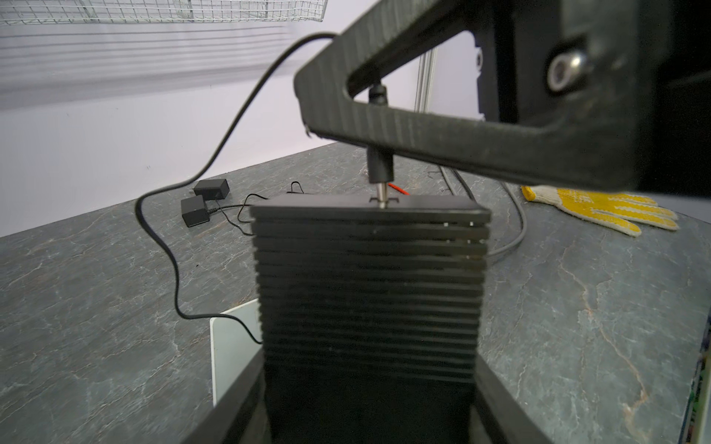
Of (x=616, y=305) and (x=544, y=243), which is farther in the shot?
(x=544, y=243)

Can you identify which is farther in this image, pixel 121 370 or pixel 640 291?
pixel 640 291

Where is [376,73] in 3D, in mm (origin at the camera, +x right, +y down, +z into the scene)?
(5, -40, 73)

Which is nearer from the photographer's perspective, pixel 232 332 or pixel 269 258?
pixel 269 258

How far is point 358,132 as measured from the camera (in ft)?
0.223

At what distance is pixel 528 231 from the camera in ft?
1.328

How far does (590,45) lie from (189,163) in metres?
0.648

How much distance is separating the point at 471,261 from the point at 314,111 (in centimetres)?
5.4

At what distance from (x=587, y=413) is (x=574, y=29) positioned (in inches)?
11.77

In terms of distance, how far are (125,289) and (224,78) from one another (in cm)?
41.3

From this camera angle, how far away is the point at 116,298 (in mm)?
312

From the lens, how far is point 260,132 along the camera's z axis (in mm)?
603

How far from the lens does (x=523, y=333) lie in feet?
0.894

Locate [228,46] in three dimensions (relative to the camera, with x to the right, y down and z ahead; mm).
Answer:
(-267, -325, 507)

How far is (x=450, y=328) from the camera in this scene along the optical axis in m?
0.064

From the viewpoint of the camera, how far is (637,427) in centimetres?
20.9

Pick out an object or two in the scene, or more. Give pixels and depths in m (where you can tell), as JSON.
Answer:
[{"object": "yellow glove", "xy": [599, 210], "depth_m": 0.434}, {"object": "port", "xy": [382, 201]}, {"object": "plug", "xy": [380, 168], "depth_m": 0.074}, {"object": "switch", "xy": [369, 288]}]

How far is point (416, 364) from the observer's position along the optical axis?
6.7 centimetres
